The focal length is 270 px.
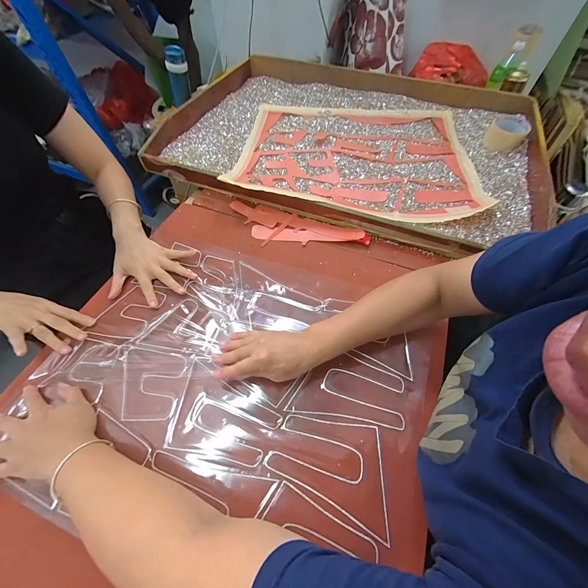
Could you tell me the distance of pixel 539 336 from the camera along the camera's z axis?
234 millimetres

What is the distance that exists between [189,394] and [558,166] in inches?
67.96

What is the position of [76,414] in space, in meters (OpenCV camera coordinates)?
(-0.289, 0.160, 0.355)

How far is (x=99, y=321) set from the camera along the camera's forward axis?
45.6 centimetres

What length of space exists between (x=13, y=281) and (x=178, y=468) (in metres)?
0.547

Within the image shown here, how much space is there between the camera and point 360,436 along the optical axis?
364mm

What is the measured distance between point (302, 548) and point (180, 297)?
1.282 feet

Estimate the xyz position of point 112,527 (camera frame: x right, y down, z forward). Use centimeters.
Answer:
(-15.5, 19.9, 22.8)

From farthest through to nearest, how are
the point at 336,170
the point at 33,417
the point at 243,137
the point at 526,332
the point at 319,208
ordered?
1. the point at 243,137
2. the point at 336,170
3. the point at 319,208
4. the point at 33,417
5. the point at 526,332

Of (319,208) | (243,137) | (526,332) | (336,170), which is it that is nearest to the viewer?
(526,332)

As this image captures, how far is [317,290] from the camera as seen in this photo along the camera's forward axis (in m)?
0.468

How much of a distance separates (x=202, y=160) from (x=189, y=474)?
0.672 meters

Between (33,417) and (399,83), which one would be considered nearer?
(33,417)

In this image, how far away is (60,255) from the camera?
592 millimetres

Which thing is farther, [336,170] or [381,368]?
[336,170]

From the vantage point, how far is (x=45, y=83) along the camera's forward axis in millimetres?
516

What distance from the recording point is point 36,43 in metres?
0.990

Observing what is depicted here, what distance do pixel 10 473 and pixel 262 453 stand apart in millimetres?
301

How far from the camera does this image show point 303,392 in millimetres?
395

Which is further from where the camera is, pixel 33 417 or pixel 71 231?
pixel 71 231

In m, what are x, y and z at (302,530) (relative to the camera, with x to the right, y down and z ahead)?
(0.010, 0.274, 0.311)

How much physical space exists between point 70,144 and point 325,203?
1.791 ft

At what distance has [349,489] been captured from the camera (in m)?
0.332
